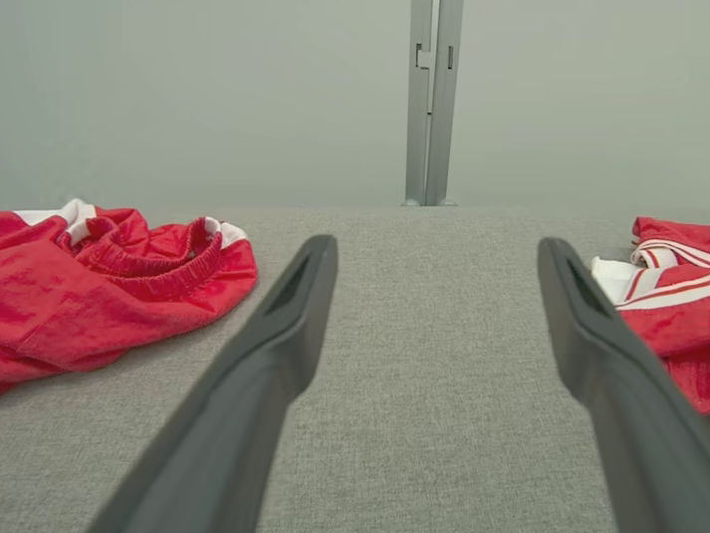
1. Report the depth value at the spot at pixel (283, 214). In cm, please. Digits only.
50.4
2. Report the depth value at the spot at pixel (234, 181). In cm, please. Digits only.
82.8
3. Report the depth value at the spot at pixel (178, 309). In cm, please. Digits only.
31.8
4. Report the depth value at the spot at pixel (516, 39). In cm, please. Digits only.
71.5
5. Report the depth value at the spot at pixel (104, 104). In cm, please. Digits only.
75.9
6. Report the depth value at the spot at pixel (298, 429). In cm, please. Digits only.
27.0
